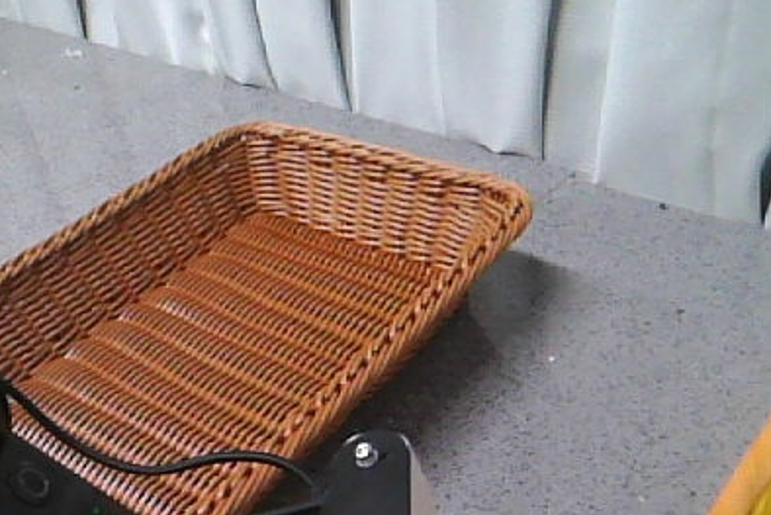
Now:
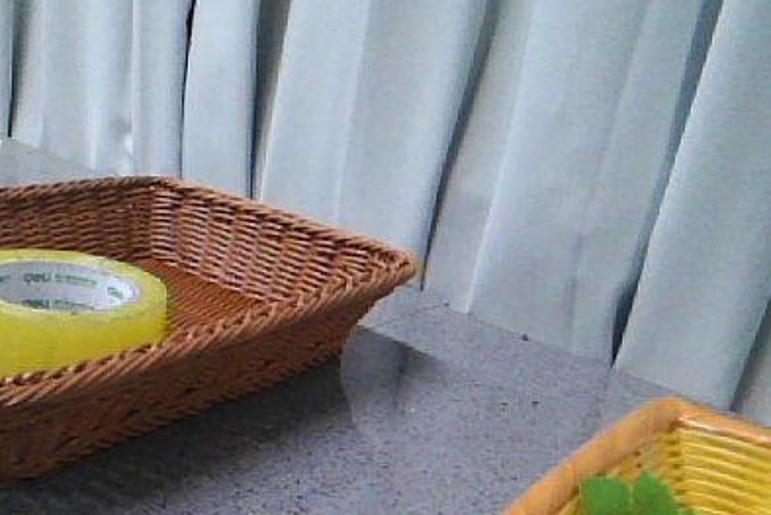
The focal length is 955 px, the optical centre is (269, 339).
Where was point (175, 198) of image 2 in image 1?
[269, 145]
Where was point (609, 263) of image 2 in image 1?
[748, 129]
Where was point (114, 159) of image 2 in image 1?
[195, 53]
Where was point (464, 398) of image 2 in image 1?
[603, 328]
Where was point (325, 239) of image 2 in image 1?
[431, 179]
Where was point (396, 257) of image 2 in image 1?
[510, 197]
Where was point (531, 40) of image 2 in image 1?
out of view
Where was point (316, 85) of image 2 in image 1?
out of view
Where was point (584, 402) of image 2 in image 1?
[732, 298]
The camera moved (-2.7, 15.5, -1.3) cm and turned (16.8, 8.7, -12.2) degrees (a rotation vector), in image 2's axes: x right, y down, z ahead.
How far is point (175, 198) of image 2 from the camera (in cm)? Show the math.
Match in image 1: (269, 145)
Lens distortion: small
Corrected for the turn = (269, 145) rotated by (-16.8, -8.7, 12.2) degrees = (135, 415)
Shift in y = 415 − 198 = 217 px
Pixels from centre = 415 − 339 = 76 px
Depth = (focal length × move down − pixels from centre × move ahead) / shift = (955 × 15.5 − 76 × (-1.3)) / 217 = (14802.5 − (-98.8)) / 217 = 14901.3 / 217 = 68.7 cm
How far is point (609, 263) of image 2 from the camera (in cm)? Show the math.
Match in image 1: (748, 129)
Lens distortion: small
Corrected for the turn = (748, 129) rotated by (-16.8, -8.7, 12.2) degrees = (578, 499)
Shift in y = 499 − 263 = 236 px
Pixels from centre = 499 − 339 = 160 px
Depth = (focal length × move down − pixels from centre × move ahead) / shift = (955 × 15.5 − 160 × (-1.3)) / 236 = (14802.5 − (-208)) / 236 = 15010.5 / 236 = 63.6 cm
